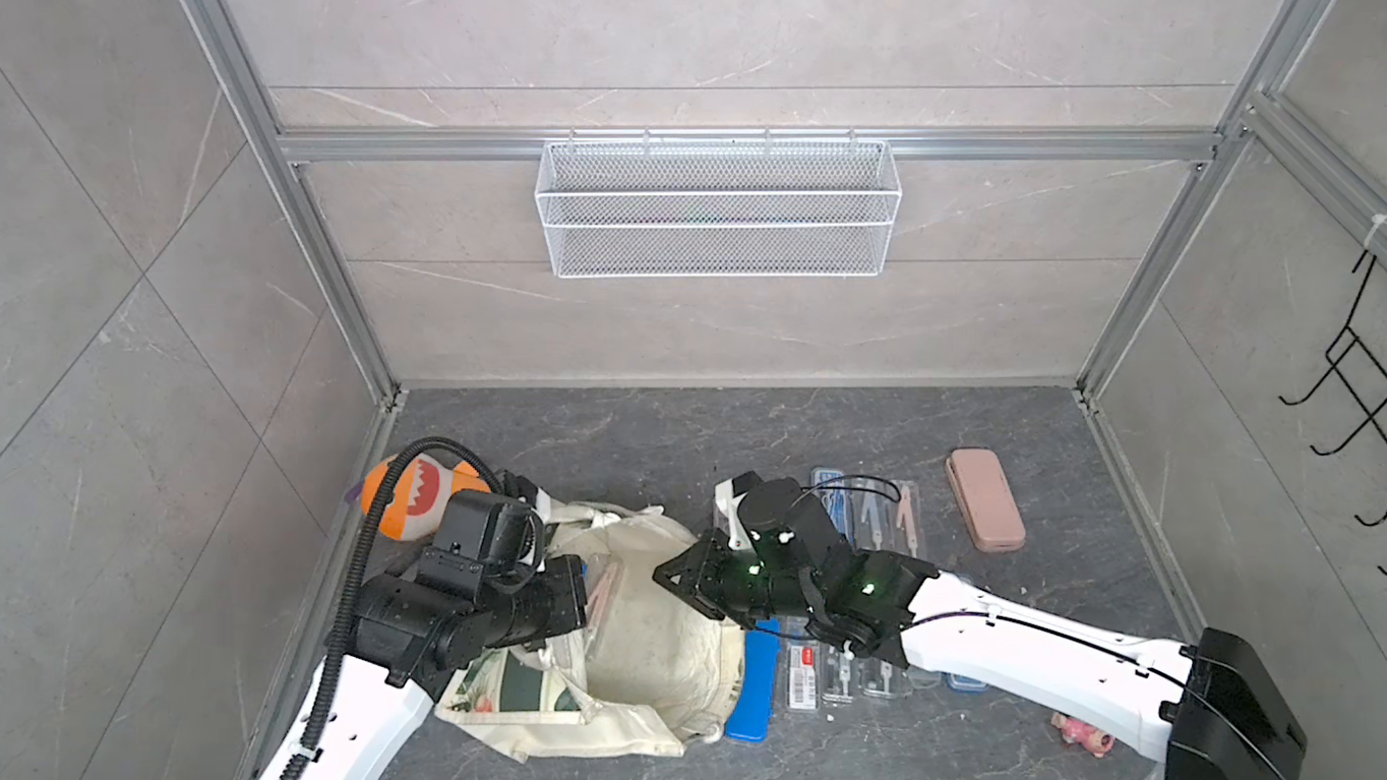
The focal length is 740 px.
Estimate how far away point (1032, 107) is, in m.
0.916
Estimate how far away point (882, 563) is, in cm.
60.2
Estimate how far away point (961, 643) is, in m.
0.528
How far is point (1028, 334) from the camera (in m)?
1.196
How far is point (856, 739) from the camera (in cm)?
87.0
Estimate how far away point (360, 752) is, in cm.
44.2
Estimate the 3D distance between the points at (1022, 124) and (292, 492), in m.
1.074
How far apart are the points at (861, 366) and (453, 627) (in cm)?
90.2
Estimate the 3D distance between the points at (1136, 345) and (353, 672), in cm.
119.1
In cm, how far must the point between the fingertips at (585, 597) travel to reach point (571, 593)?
11.0
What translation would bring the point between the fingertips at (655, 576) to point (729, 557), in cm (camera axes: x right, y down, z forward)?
7.4, -3.0, -7.6
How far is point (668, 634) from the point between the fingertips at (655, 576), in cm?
15.4
